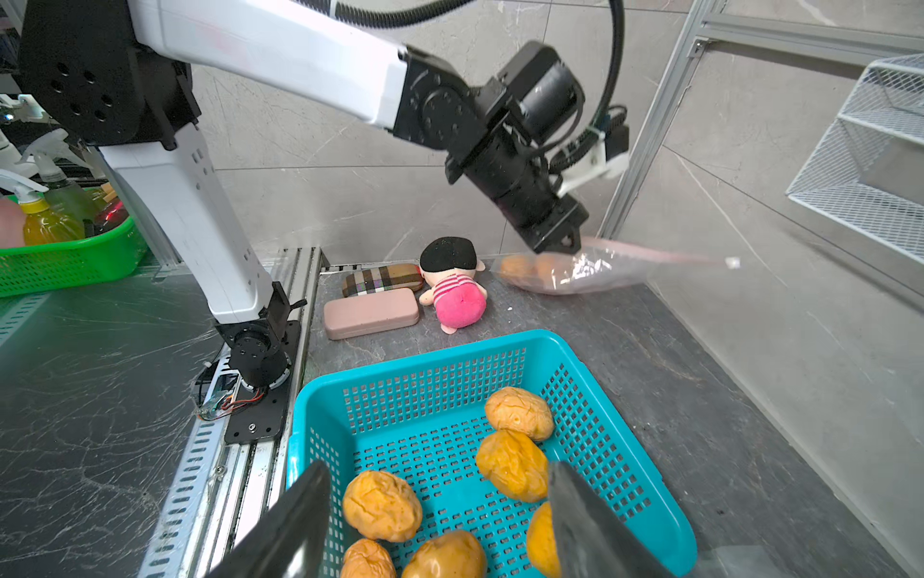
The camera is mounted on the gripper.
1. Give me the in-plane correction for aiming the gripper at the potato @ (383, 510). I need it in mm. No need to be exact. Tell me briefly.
About 65 millimetres to the left and 248 millimetres down.
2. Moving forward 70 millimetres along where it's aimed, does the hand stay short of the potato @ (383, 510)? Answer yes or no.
Yes
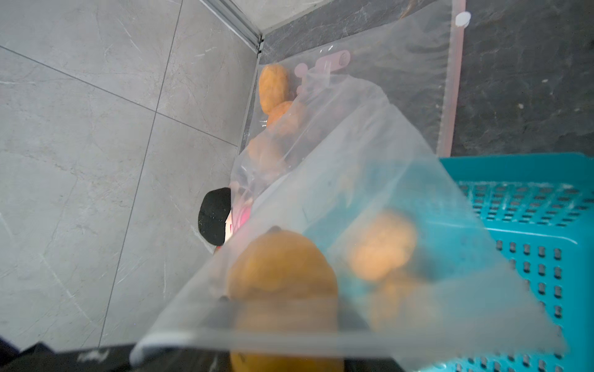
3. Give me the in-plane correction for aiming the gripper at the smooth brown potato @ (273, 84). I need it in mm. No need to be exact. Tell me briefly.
About 29 millimetres to the left and 73 millimetres up.
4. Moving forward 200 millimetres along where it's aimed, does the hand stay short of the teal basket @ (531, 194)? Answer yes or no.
No
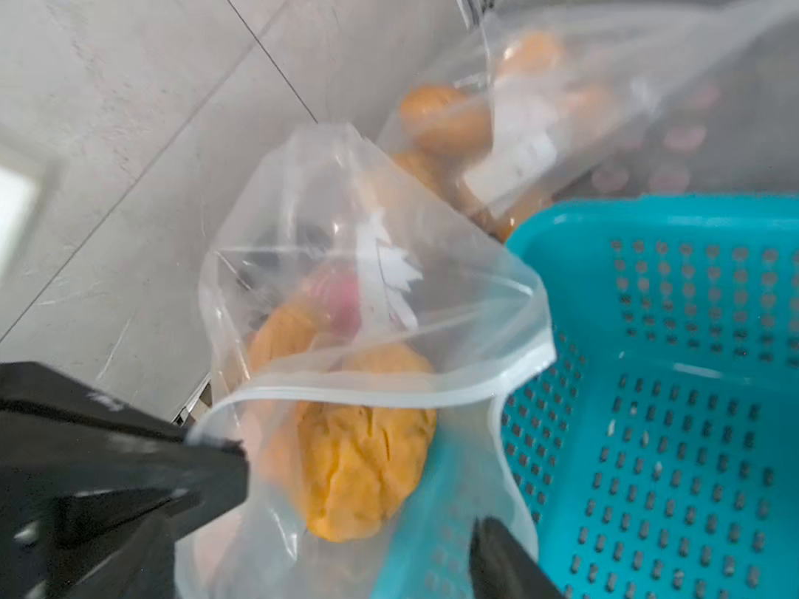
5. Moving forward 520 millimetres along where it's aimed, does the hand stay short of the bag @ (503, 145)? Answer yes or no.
No
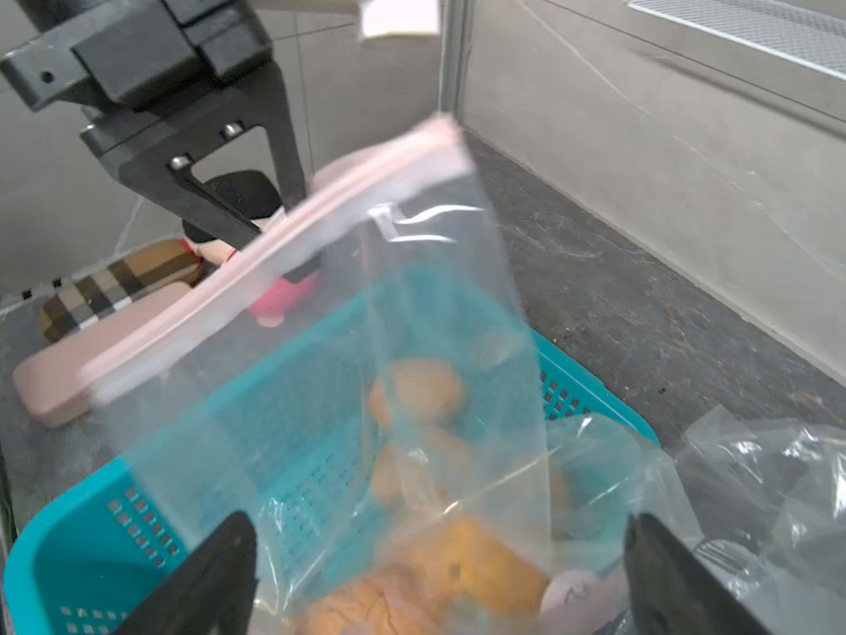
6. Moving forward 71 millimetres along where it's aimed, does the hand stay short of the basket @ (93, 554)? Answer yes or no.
Yes
